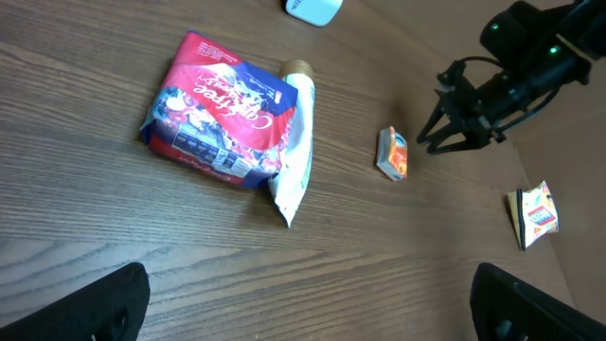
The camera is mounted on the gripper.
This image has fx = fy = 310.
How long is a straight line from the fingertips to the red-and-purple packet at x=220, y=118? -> Looks like 22.6 cm.
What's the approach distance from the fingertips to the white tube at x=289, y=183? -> 21.7 cm forward.
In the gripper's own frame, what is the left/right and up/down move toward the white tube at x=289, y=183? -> Go 1.6 cm left and 8.3 cm down.
